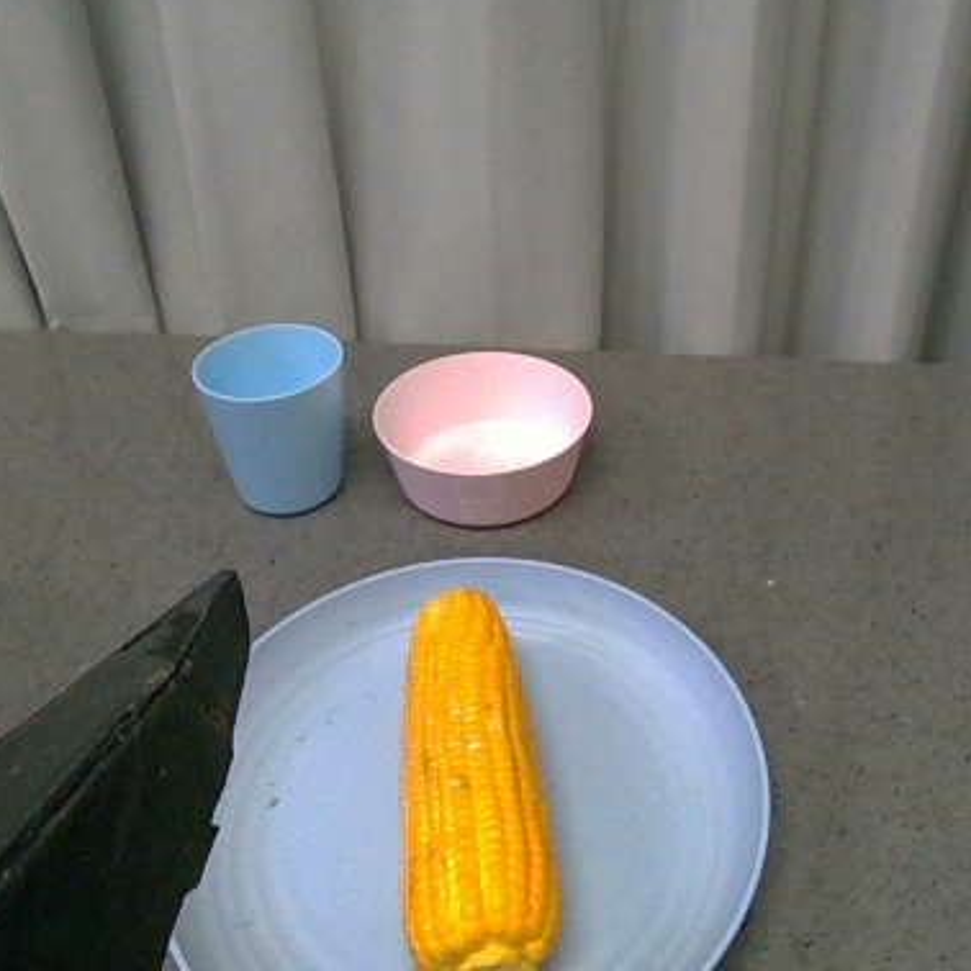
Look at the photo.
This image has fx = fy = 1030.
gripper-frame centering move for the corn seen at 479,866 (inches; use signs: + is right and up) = -1.4, -9.2
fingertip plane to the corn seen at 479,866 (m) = 0.126
